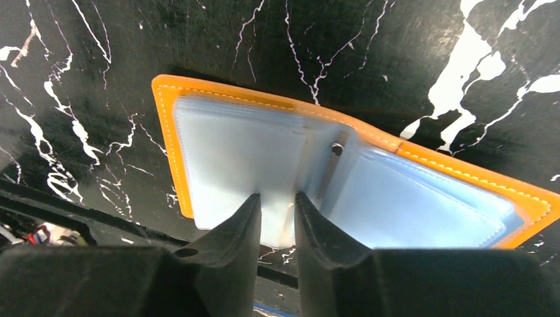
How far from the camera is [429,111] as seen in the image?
0.337 feet

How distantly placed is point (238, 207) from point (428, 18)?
4.68 inches

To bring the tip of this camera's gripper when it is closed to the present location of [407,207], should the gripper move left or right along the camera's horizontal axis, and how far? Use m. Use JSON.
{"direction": "right", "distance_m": 0.059}

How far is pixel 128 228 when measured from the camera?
0.816ft

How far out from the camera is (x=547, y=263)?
145mm

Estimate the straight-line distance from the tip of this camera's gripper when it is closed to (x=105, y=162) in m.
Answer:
0.111

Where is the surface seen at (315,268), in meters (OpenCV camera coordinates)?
(0.009, 0.027, 0.073)

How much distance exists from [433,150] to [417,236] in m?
0.048

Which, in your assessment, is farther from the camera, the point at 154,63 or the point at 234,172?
the point at 234,172

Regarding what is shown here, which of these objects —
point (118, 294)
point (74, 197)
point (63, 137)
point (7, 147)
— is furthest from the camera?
point (74, 197)

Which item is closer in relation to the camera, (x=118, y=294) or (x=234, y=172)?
(x=118, y=294)

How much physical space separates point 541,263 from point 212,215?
0.580ft

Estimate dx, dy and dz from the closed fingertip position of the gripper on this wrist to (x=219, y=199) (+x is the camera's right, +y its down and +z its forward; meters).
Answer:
(-0.031, 0.001, 0.007)

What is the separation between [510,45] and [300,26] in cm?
6.3

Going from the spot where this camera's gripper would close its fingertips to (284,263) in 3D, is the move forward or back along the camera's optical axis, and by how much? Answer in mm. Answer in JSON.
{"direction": "forward", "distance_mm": 63}

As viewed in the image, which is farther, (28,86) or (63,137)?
(63,137)

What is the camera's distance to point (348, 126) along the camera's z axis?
0.367ft

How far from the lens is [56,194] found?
0.732 ft

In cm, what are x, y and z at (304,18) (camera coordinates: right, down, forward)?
(0.8, -4.6, 9.1)

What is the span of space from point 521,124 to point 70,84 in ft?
0.623

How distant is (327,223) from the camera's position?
0.325 ft

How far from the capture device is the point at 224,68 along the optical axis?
0.111m

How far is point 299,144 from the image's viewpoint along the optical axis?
0.384 feet

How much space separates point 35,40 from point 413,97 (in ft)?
0.516

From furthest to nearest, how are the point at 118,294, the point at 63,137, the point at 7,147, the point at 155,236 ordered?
the point at 155,236 → the point at 7,147 → the point at 63,137 → the point at 118,294

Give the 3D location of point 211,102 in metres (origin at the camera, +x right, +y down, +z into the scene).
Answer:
(-0.028, -0.025, 0.118)

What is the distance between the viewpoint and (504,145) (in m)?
0.105
